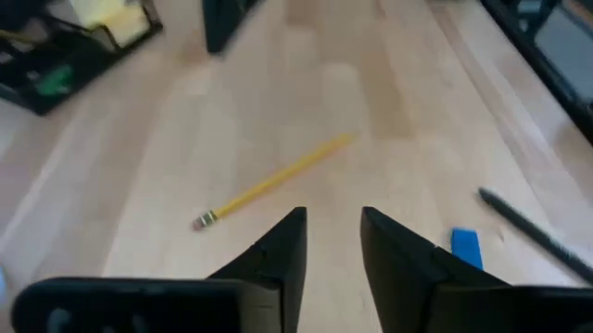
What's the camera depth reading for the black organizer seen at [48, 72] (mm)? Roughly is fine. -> Approx. 324mm
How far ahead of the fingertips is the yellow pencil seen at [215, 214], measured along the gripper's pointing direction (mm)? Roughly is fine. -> Approx. 139mm
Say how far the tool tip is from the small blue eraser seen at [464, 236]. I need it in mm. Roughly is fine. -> Approx. 201mm
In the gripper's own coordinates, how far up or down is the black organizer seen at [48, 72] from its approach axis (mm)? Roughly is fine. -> Up: 44mm
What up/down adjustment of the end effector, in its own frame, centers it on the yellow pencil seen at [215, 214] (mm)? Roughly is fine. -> Down: 72mm
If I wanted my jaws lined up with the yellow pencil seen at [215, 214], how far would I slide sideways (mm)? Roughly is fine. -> Left: 85mm
